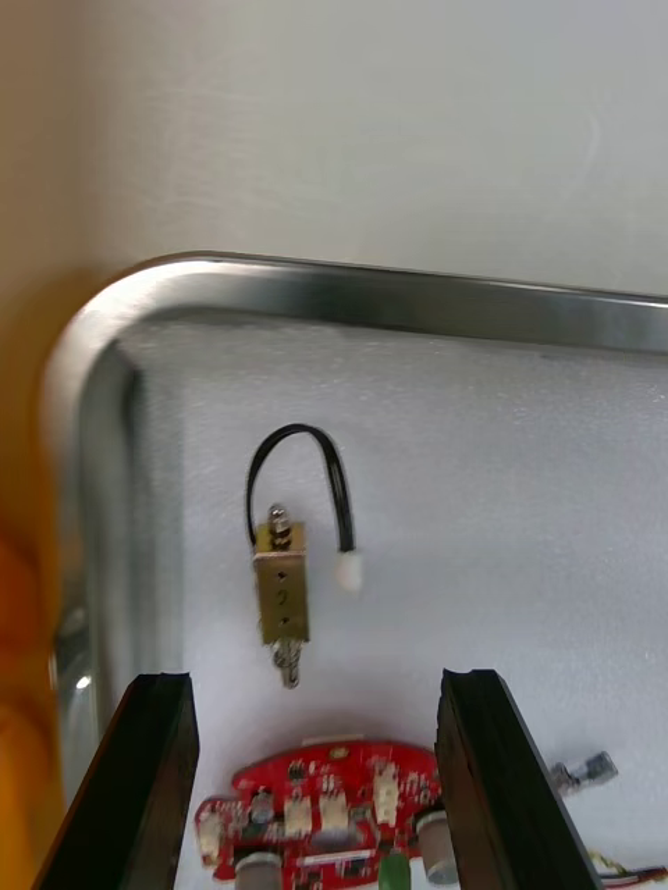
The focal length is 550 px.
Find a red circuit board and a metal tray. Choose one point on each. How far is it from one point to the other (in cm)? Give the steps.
Red circuit board: pixel (326, 814), depth ≈ 17.0 cm
Metal tray: pixel (536, 518), depth ≈ 16.0 cm
Difference across the image ≈ 11.3 cm
Depth difference = 17.0 − 16.0 = 1.0 cm
Straight-line distance = √(difference across the image² + depth difference²) = √(11.3² + 1.0²) = 11.3 cm
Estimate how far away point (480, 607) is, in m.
0.168
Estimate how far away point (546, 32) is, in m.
0.125
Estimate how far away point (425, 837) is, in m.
0.177
